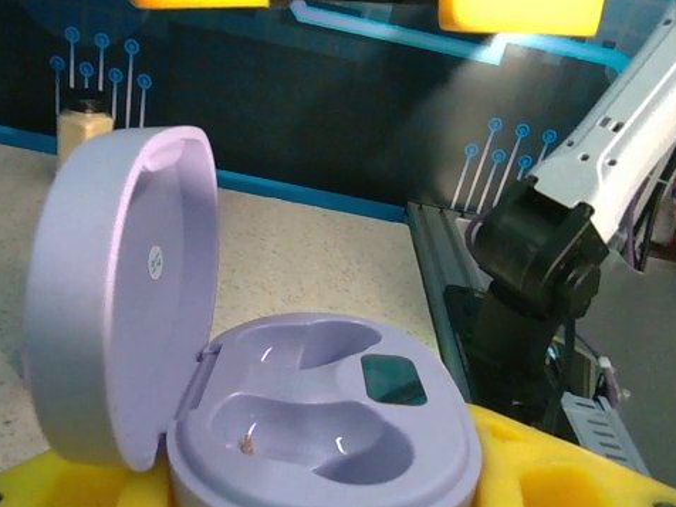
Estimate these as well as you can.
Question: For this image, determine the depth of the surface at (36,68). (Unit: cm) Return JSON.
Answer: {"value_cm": 67.3}

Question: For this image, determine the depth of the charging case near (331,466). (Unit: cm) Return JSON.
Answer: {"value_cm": 6.8}

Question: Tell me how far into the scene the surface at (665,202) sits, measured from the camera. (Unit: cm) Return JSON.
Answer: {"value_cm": 72.0}

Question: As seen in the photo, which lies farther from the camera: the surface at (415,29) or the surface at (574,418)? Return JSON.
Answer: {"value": "surface at (415,29)"}

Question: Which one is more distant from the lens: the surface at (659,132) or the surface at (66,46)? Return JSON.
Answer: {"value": "surface at (66,46)"}

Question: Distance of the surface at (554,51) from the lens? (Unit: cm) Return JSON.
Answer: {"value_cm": 66.3}

